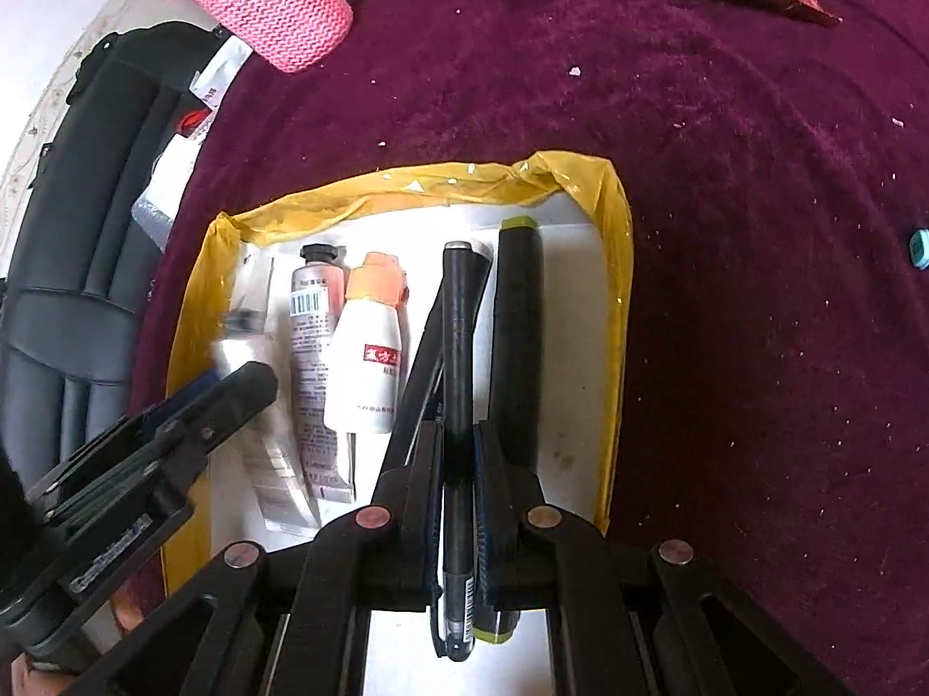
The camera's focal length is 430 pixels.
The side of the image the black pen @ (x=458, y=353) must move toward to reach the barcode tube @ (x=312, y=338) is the left.
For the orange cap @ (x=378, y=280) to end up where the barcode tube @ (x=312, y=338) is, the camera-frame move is 31 mm to the left, 23 mm down and 12 mm forward.
